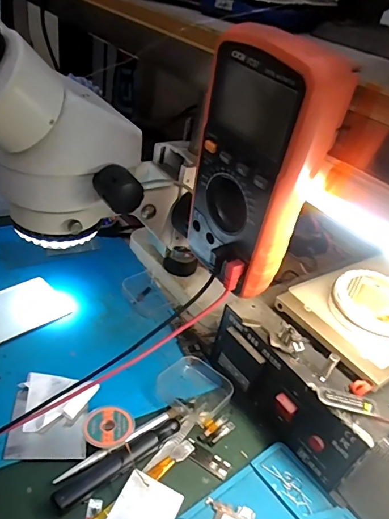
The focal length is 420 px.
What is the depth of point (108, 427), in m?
0.363
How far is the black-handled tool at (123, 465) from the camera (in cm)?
35.0
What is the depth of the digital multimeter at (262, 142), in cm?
29.6
